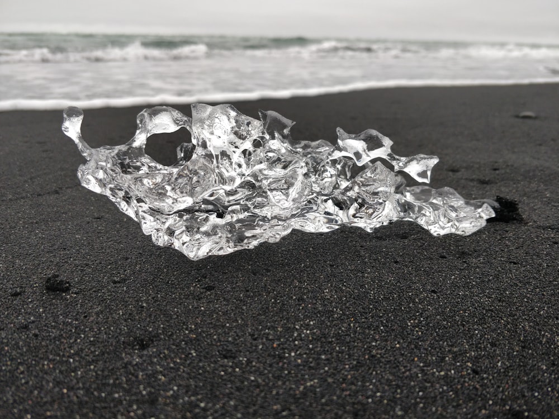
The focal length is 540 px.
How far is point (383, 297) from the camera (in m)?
0.329
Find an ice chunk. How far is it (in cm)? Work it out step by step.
Pixel: (263, 180)
Edge pixels: (79, 170), (491, 210)
Span in pixels = sqrt((491 - 79)**2 + (210 - 170)**2) = 414 px
Actual span ~ 29.0 cm
Depth = focal length * actual span / span in pixels = 540 * 29.0 / 414 = 37.8 cm
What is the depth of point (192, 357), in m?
0.291
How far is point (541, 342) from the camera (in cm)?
30.0
